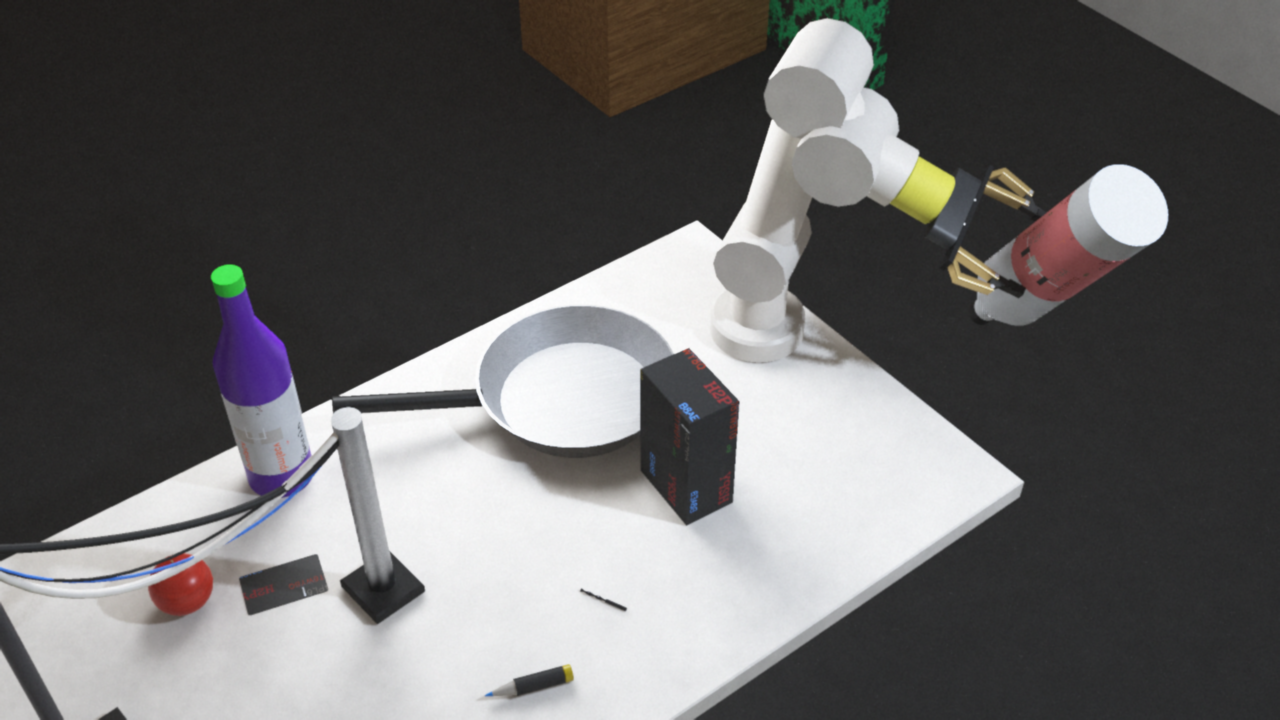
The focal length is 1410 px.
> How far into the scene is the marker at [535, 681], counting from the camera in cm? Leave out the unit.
140
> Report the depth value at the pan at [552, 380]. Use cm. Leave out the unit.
172
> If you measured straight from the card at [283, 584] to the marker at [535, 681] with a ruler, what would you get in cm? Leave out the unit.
31
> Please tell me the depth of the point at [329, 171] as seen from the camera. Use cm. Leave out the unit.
341
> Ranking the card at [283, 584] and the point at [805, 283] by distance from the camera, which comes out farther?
point at [805, 283]
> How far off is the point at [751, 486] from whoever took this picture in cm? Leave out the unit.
160
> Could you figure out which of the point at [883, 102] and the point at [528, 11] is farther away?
point at [528, 11]
